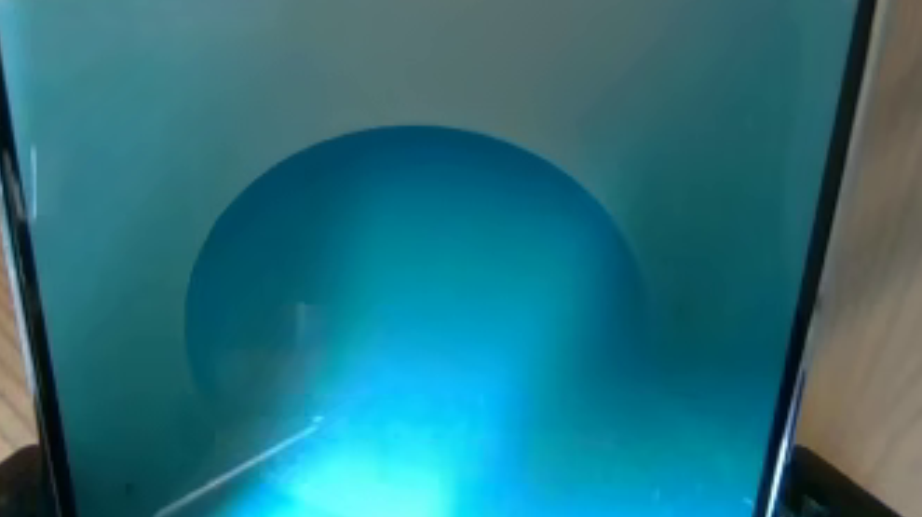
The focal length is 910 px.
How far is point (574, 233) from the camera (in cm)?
7.6
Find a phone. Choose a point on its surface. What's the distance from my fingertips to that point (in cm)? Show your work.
Where the fingertips would meet: pixel (392, 505), depth ≈ 9.5 cm
Phone: pixel (423, 26), depth ≈ 7.0 cm
Forward = object depth − fingertip depth = 7.0 − 9.5 = -2.5 cm
Right of the fingertips ≈ 0.3 cm
Down from the fingertips ≈ -4.6 cm
Straight-line distance = √(forward² + right² + down²) = √((-2.5)² + 0.3² + (-4.6)²) = 5.2 cm
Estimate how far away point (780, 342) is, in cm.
8.0
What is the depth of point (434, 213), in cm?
7.6
